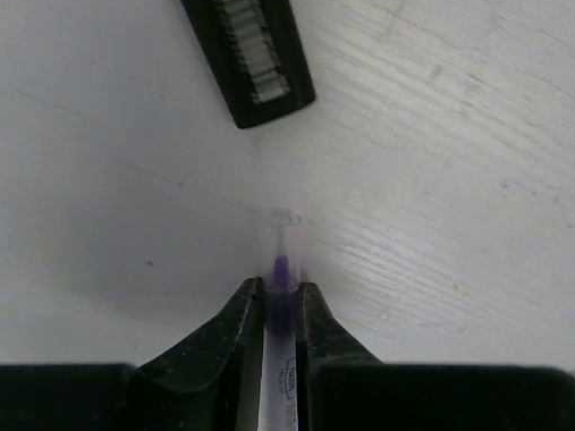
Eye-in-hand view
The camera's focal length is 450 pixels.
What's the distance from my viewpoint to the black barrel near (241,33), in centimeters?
11.2cm
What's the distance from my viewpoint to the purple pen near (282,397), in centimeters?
15.5cm
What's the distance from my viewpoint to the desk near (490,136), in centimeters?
13.5cm
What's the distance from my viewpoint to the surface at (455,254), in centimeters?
14.7cm
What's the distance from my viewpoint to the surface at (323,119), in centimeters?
13.2cm
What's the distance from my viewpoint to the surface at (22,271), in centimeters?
14.5cm
